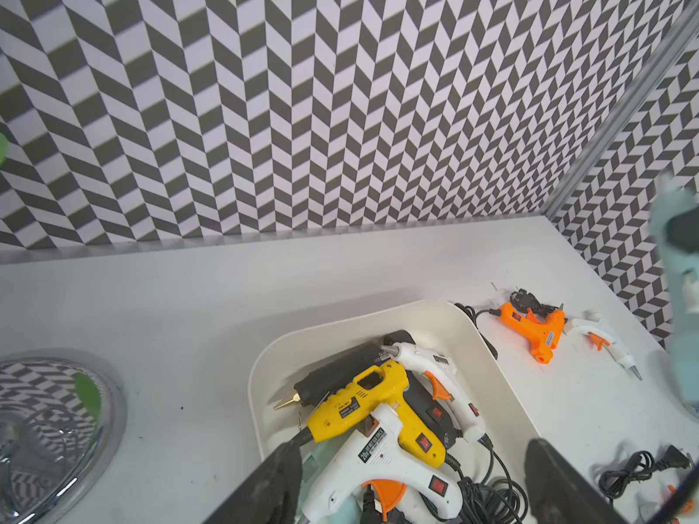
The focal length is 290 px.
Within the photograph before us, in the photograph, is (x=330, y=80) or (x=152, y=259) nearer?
(x=330, y=80)

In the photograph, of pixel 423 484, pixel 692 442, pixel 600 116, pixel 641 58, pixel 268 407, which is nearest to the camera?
pixel 423 484

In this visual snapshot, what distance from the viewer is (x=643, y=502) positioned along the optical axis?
31.1 centimetres

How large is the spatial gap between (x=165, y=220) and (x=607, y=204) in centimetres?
88.0

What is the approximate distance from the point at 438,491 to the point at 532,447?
0.214 meters

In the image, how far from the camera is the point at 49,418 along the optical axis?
0.949ft

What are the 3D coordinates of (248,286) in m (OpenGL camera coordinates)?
(-0.134, -0.034, -0.429)

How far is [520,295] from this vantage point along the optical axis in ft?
1.601

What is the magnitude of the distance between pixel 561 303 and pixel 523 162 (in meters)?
0.295

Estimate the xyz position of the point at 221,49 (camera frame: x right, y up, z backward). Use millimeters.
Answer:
(-125, 200, -330)

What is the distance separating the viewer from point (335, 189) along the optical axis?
497 mm

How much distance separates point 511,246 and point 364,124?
0.409 metres

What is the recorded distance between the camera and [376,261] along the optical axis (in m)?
0.505

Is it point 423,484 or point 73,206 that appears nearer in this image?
point 423,484

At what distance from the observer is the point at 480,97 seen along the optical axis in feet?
1.517

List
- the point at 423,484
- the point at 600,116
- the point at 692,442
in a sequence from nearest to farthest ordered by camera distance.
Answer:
1. the point at 423,484
2. the point at 692,442
3. the point at 600,116

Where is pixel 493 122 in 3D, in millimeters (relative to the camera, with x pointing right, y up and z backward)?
(261, 234, -505)

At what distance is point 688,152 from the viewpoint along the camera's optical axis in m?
0.480

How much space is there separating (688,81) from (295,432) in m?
0.860

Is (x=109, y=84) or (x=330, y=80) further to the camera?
(x=330, y=80)

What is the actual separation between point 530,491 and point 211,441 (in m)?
0.308

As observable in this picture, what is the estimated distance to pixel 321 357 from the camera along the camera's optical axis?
0.357 metres

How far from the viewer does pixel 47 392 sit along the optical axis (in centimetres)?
30.1
